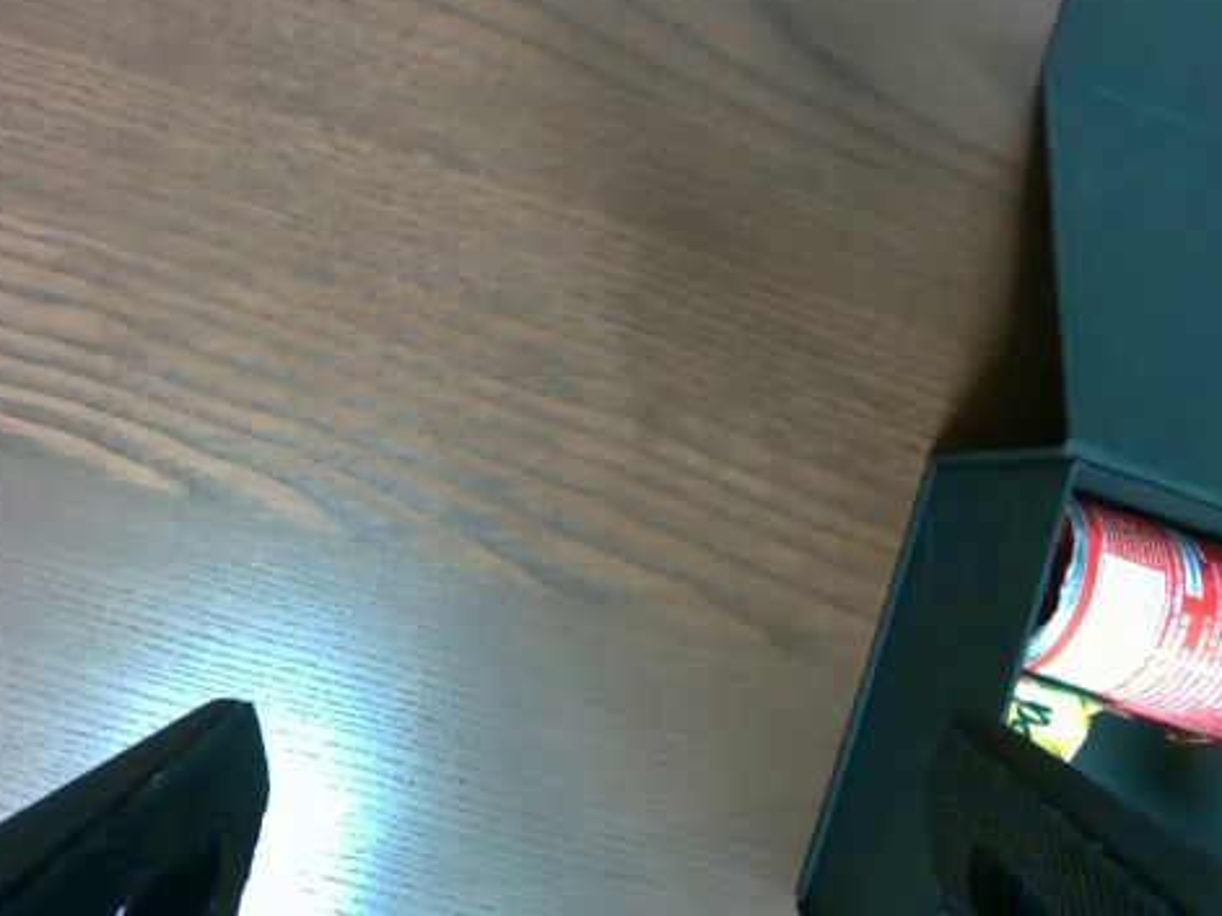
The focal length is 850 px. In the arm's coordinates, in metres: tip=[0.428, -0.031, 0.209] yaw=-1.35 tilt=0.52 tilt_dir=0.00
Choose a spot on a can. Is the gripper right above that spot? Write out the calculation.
Can: pixel (1186, 631)
Going straight down, the gripper lands at: (511, 569)
Gap right in the picture ≈ 0.209 m
Gap up in the picture ≈ -0.013 m
Picture right, in the arm's axes = (cos(yaw), sin(yaw)) = (cos(-1.35), sin(-1.35)) = (0.219, -0.976)
Picture up, in the arm's axes = (-sin(yaw), cos(yaw)) = (0.976, 0.219)
Move = gap right · picture right + gap up · picture up = 0.209 · (0.219, -0.976) + (-0.013) · (0.976, 0.219) = (0.033, -0.207) m
Target = tip + move = (0.428, -0.031) + (0.033, -0.207) = (0.461, -0.238) m
Distance to move = √(0.033² + (-0.207)²) = 0.210 m
Lined up (within 0.02 m)? 0.210 ≥ 0.02, so no
